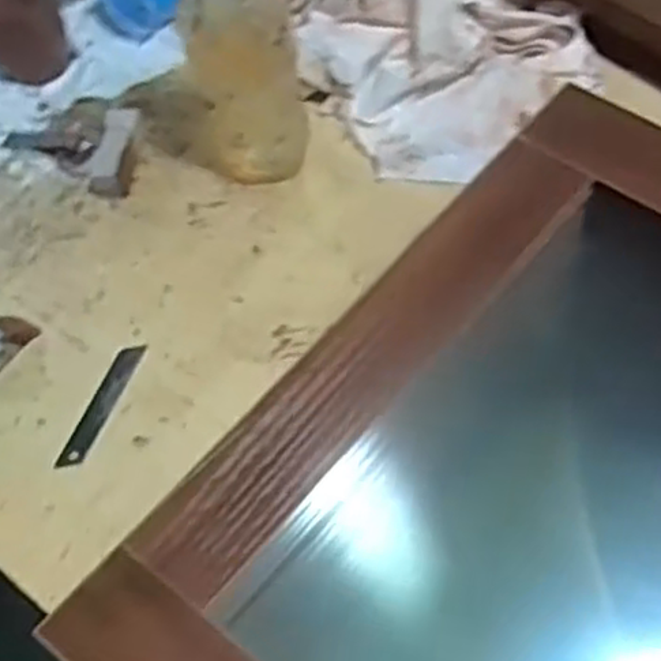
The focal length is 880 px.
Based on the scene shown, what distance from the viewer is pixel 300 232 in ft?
2.185

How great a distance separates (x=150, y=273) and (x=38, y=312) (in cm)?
8.5

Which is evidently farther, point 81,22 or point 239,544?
point 81,22

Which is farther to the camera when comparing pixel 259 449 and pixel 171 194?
pixel 171 194

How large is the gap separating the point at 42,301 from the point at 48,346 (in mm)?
42

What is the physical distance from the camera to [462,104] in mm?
662

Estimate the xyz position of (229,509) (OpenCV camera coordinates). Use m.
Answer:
(-0.039, 0.070, 0.339)

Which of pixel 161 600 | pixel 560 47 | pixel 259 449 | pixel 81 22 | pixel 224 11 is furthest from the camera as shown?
pixel 81 22

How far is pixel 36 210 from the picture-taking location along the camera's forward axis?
713 mm

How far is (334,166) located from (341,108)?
2.28 inches

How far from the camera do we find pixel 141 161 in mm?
727

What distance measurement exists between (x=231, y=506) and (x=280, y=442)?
0.032 meters

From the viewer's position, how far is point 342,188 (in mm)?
685

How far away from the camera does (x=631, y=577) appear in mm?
567

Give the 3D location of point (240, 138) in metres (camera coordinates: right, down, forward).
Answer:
(-0.063, -0.134, 0.652)

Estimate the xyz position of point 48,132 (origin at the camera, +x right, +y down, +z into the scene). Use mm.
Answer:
(-231, -159, 768)

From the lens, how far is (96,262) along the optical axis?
2.219 feet

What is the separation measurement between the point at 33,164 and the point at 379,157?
27.8cm

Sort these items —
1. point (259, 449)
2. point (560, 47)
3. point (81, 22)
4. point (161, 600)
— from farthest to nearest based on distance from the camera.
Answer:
point (81, 22), point (560, 47), point (259, 449), point (161, 600)

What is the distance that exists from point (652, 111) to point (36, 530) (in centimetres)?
54.3

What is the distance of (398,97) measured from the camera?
0.714 meters

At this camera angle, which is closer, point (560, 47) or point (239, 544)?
point (239, 544)

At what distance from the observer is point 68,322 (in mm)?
650
